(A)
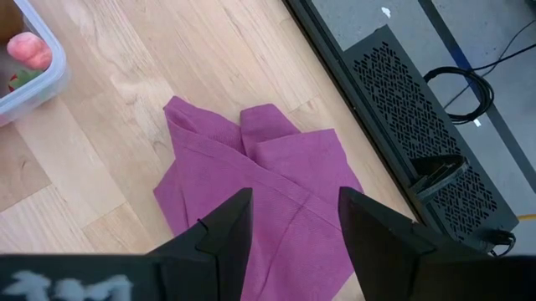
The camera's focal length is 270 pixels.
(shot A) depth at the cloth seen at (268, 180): 9.8 in
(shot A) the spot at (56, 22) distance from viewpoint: 10.4 in
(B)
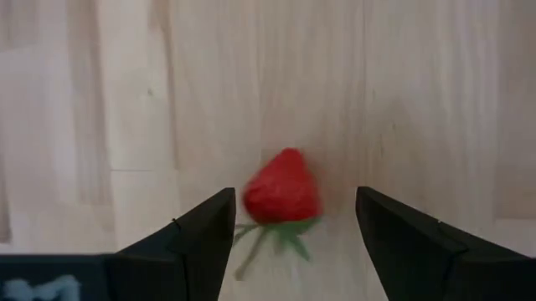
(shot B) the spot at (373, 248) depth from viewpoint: 3.6 in
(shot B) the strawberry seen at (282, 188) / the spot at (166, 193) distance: 2.7 in
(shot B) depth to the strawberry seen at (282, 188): 4.3 in
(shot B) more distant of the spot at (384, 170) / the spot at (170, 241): The spot at (384, 170)
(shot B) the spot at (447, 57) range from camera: 4.0 in
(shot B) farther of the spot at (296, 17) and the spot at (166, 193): The spot at (166, 193)
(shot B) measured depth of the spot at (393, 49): 4.2 in
